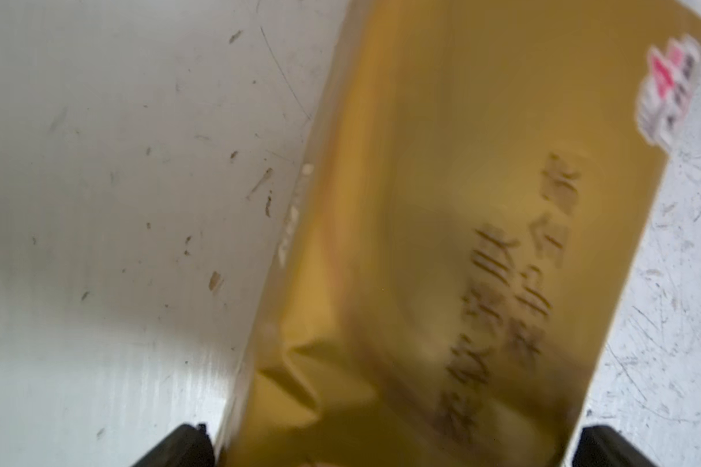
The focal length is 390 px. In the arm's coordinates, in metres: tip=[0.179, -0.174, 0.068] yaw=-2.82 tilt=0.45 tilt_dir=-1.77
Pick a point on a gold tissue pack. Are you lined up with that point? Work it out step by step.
Gold tissue pack: at (472, 181)
Spot straight below the gripper: (359, 347)
Offset right in the picture ≈ 0.011 m
Offset up in the picture ≈ 0.061 m
Picture right, in the arm's axes = (cos(yaw), sin(yaw)) = (cos(-2.82), sin(-2.82)) = (-0.949, -0.316)
Picture up, in the arm's axes = (-sin(yaw), cos(yaw)) = (0.316, -0.949)
Move = offset right * picture right + offset up * picture up = 0.011 * (-0.949, -0.316) + 0.061 * (0.316, -0.949) = (0.009, -0.061) m
Target = tip + move = (0.179, -0.174) + (0.009, -0.061) = (0.188, -0.235) m
Length of the move = sqrt(0.009^2 + (-0.061)^2) = 0.062 m
Lined up (within 0.02 m)? 0.062 >= 0.02, so no
